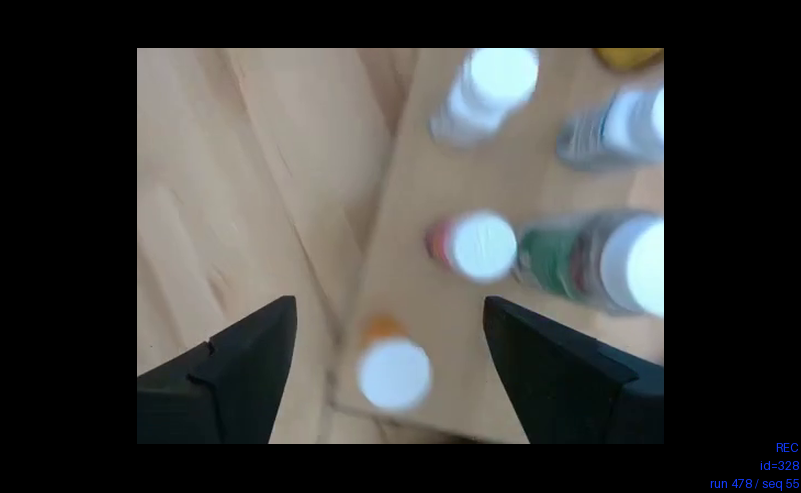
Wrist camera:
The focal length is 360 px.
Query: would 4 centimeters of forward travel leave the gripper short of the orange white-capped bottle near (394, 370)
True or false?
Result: true
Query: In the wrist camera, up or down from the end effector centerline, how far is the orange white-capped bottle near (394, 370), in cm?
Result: 8.4 down
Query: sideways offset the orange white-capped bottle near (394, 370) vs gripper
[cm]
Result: 1.0 to the right
